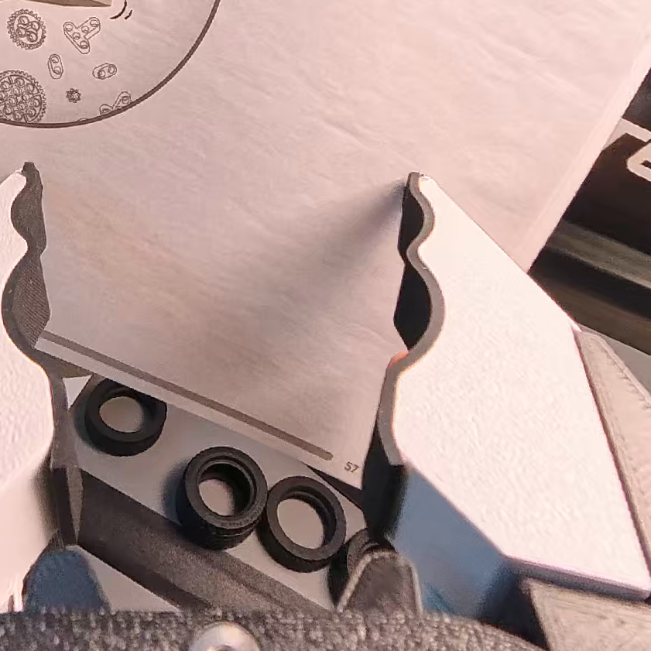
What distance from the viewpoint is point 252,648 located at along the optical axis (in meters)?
0.06

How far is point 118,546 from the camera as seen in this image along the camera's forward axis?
0.30m

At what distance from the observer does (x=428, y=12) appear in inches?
5.17

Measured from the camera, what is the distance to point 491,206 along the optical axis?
14.7 cm

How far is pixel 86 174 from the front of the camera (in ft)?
0.45

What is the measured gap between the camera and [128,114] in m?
0.13
